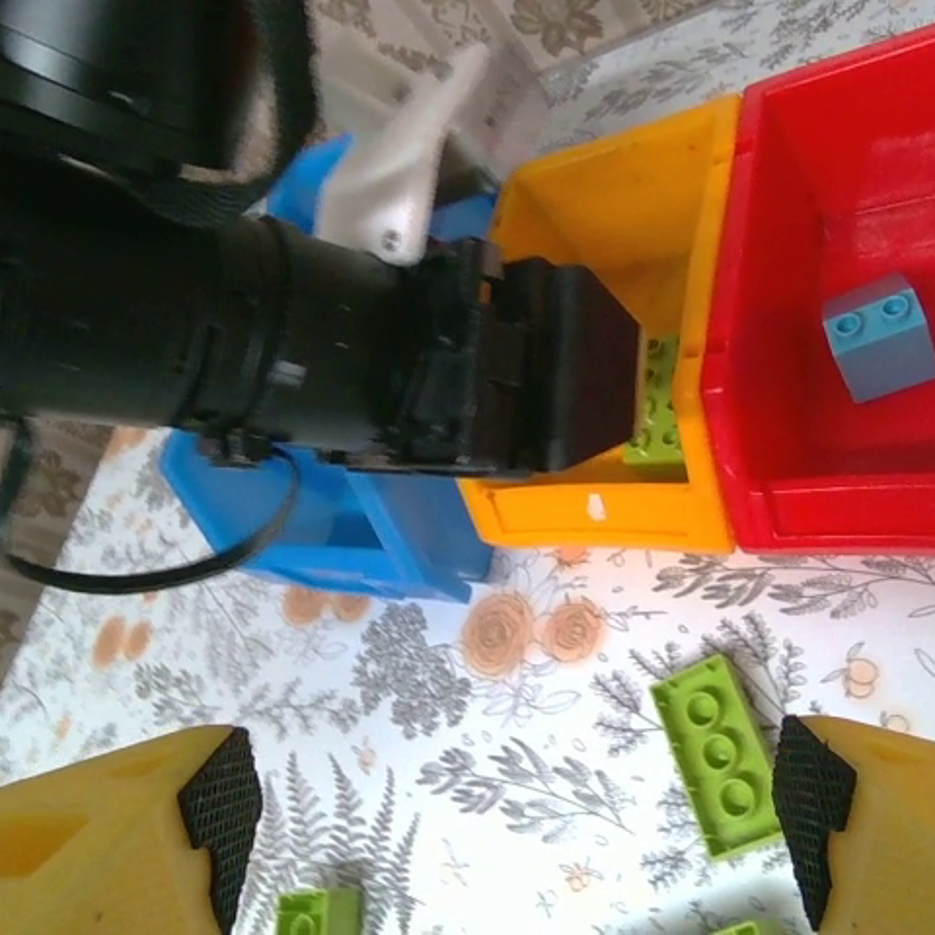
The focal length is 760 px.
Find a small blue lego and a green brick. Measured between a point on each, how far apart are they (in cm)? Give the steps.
Small blue lego: at (875, 322), depth ≈ 26.9 cm
Green brick: at (719, 748), depth ≈ 27.1 cm
Gap across the image ≈ 16.2 cm
Depth gap = 27.1 - 26.9 = 0.2 cm
Straight-line distance = √(gap across the image² + depth gap²) = √(16.2² + 0.2²) = 16.2 cm
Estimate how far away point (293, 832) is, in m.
0.38
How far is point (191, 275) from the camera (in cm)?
16.3
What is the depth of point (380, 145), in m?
0.22
